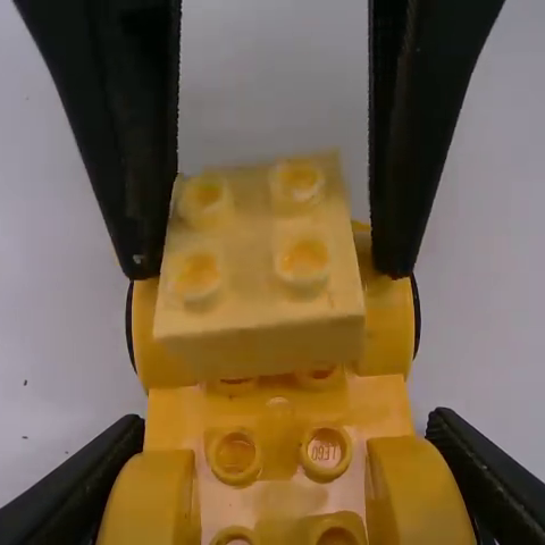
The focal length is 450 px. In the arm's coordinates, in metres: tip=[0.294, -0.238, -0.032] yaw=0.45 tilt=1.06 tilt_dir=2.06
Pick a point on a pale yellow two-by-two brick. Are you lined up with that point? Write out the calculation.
Pale yellow two-by-two brick: pixel (258, 267)
Where the gripper would land if lowered straight down: (286, 437)
Offset right in the image ~ -0.002 m
Offset up in the image ~ 0.017 m
Image right, in the arm's axes = (cos(yaw), sin(yaw)) = (cos(0.45), sin(0.45)) = (0.900, 0.435)
Image up, in the arm's axes = (-sin(yaw), cos(yaw)) = (-0.435, 0.900)
Move = offset right * image right + offset up * image up = -0.002 * (0.900, 0.435) + 0.017 * (-0.435, 0.900) = (-0.009, 0.014) m
Goal = tip + move = (0.294, -0.238) + (-0.009, 0.014) = (0.285, -0.224) m
Distance to move = sqrt((-0.009)**2 + 0.014**2) = 0.017 m
Lined up (within 0.02 m)? 0.017 < 0.02, so yes
